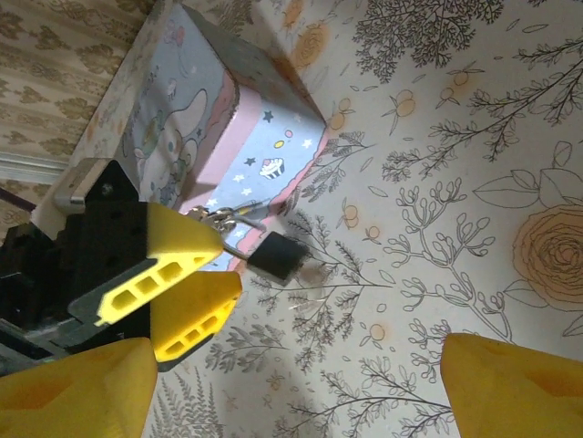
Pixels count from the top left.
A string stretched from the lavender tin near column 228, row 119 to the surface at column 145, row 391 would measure 0.13 meters.
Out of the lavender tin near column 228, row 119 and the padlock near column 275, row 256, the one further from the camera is the padlock.
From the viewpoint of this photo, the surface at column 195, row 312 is 0.20 meters away.
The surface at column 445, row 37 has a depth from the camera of 0.18 meters.
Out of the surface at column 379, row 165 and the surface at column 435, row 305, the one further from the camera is the surface at column 379, row 165.
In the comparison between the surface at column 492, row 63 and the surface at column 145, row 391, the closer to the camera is the surface at column 145, row 391.
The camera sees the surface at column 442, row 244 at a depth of 0.17 meters.
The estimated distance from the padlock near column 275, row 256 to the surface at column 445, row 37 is 0.15 meters.
